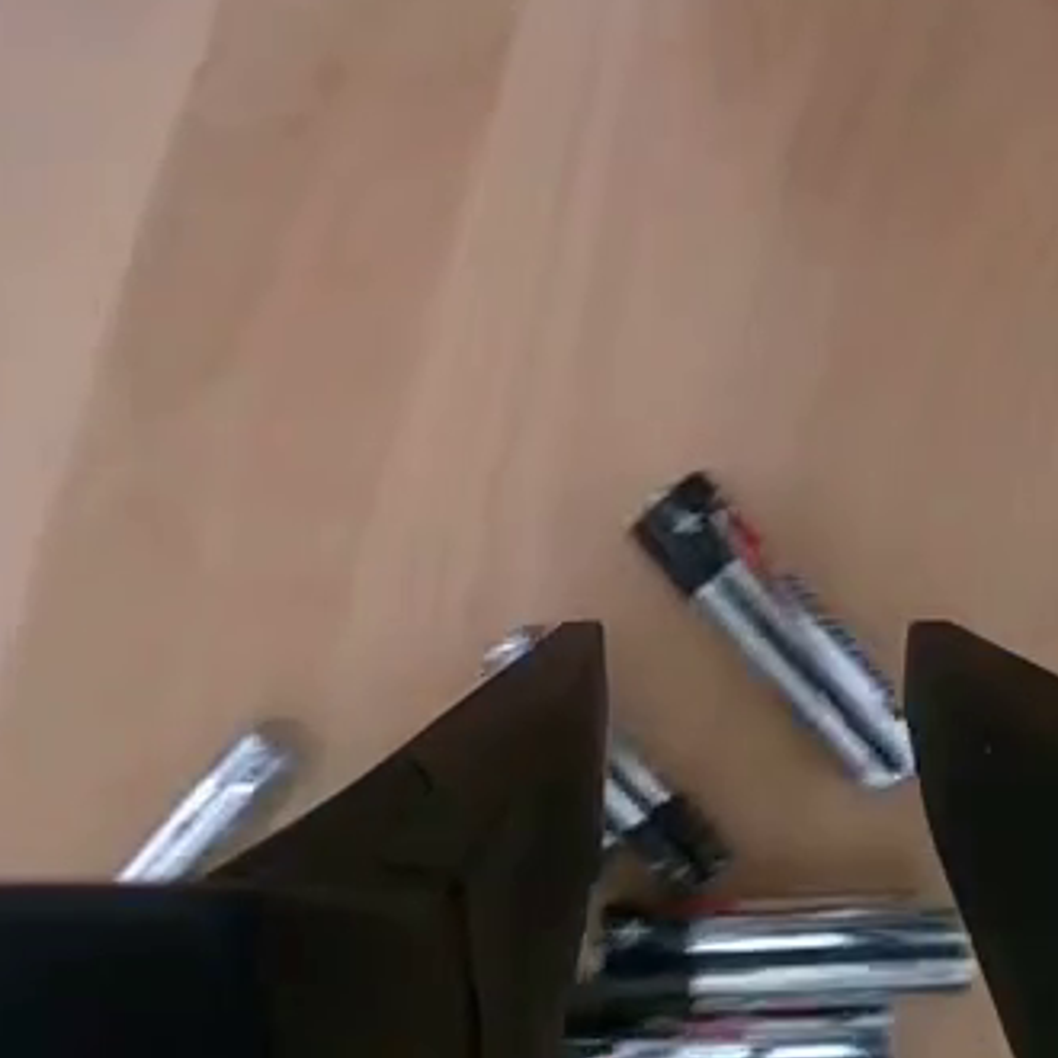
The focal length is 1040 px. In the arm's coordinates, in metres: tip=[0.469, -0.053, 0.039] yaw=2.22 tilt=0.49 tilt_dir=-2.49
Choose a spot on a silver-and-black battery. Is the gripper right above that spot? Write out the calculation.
Silver-and-black battery: at (697, 533)
Going straight down, the gripper lands at: (748, 670)
Offset right in the picture ≈ -0.007 m
Offset up in the picture ≈ 0.019 m
Picture right, in the arm's axes = (cos(yaw), sin(yaw)) = (cos(2.22), sin(2.22)) = (-0.605, 0.797)
Picture up, in the arm's axes = (-sin(yaw), cos(yaw)) = (-0.797, -0.605)
Move = offset right × picture right + offset up × picture up = -0.007 × (-0.605, 0.797) + 0.019 × (-0.797, -0.605) = (-0.011, -0.017) m
Goal = tip + move = (0.469, -0.053) + (-0.011, -0.017) = (0.458, -0.070) m
Distance to move = √((-0.011)² + (-0.017)²) = 0.02025 m
Lined up (within 0.02 m)? 0.02025 ≥ 0.02, so no
